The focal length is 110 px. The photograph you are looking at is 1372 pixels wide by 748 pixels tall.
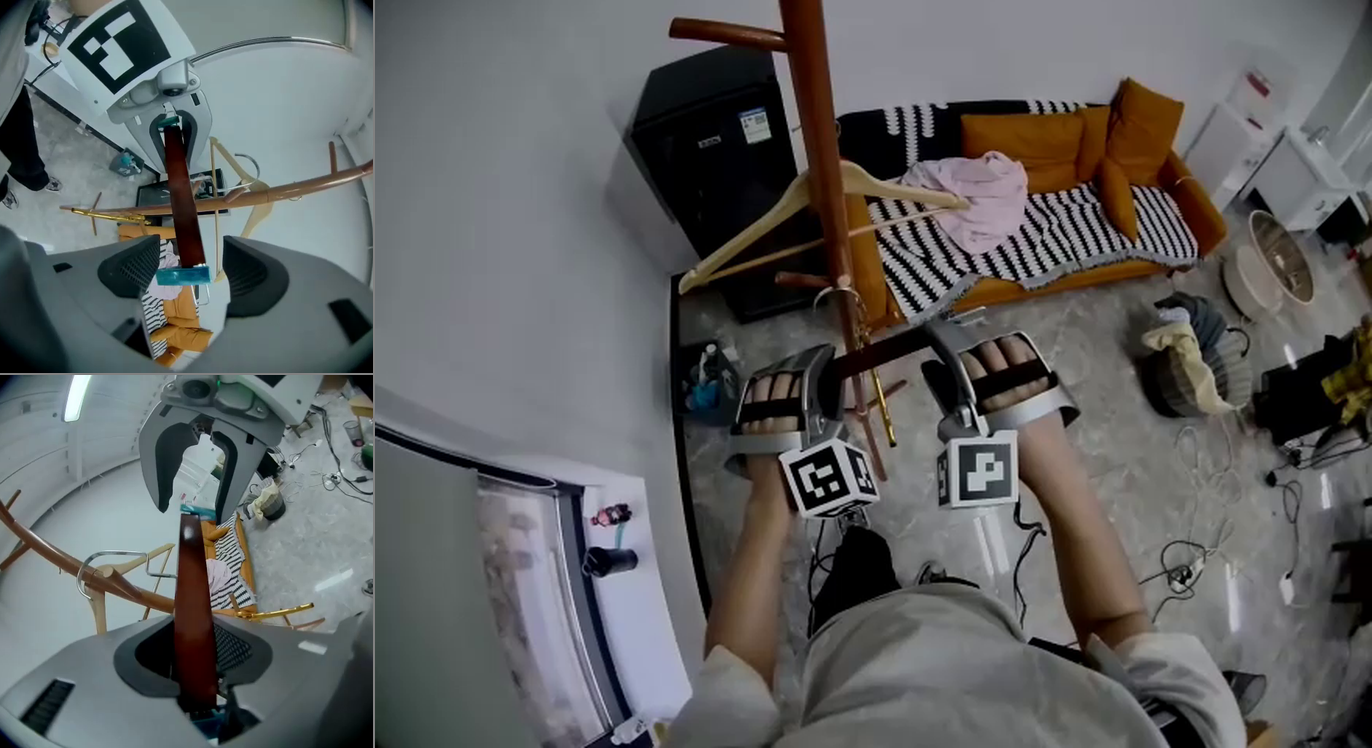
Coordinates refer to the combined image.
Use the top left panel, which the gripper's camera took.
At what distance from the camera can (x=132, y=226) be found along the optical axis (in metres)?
0.918

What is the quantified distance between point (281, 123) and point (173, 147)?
1.189 meters

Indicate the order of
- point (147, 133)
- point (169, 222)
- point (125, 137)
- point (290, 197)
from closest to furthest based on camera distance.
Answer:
point (147, 133)
point (290, 197)
point (125, 137)
point (169, 222)

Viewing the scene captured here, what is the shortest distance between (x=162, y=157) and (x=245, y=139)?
114.7cm

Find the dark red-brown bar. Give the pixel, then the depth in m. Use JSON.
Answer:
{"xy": [181, 197], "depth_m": 0.134}

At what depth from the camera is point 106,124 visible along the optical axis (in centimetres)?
85.6

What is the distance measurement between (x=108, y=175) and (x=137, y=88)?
126.7 centimetres

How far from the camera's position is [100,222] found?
2.898 feet

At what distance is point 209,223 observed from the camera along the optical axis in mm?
1171

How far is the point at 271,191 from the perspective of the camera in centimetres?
19.9

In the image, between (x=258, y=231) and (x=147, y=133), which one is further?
(x=258, y=231)

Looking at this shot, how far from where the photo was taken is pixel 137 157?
3.736ft

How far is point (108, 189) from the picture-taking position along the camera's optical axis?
3.402 ft

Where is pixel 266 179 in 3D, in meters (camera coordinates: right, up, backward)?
(0.886, 0.073, -1.044)

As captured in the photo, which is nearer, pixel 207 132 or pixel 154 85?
pixel 154 85

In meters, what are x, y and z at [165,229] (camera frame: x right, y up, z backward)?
(-0.203, -0.401, -0.991)

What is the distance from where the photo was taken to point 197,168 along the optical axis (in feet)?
4.564

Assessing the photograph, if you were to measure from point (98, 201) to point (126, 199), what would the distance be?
33.9cm
